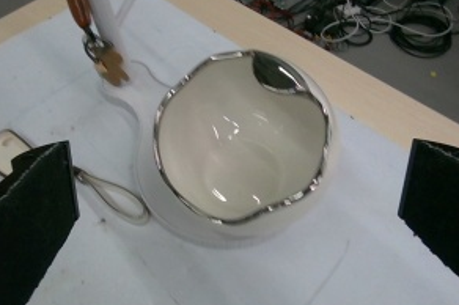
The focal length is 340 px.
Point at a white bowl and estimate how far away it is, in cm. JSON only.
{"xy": [246, 124], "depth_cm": 30.2}
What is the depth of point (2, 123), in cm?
37.3
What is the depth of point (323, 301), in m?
0.26
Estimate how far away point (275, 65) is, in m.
0.23
